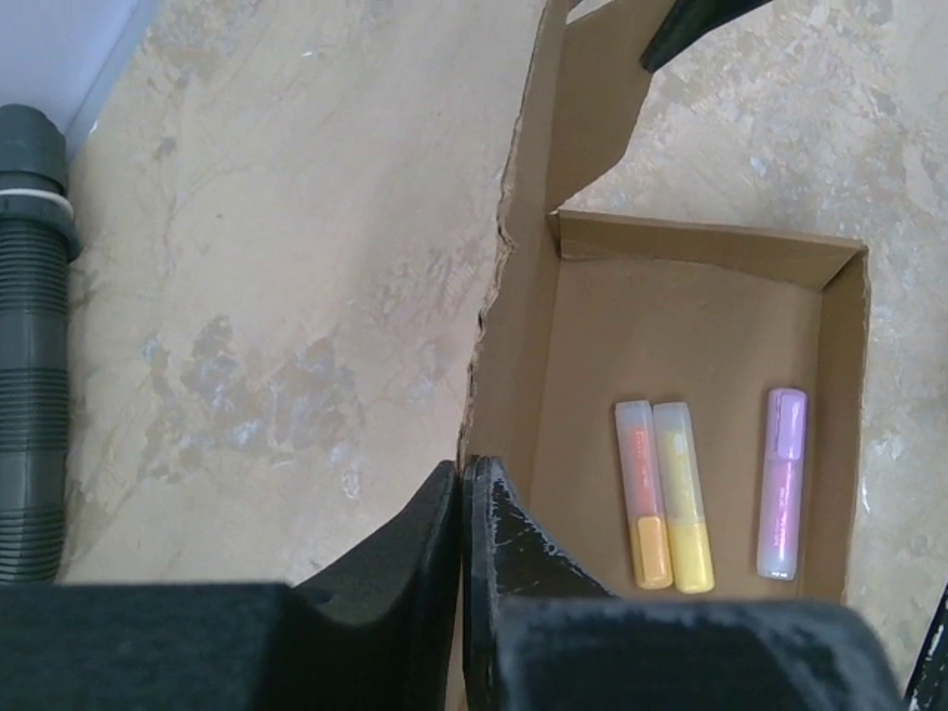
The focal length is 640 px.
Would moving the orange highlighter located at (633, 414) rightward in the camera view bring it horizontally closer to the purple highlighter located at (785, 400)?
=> Yes.
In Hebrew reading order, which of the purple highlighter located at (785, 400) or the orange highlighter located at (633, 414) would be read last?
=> The orange highlighter.
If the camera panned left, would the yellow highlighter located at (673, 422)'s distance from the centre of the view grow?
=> Yes.
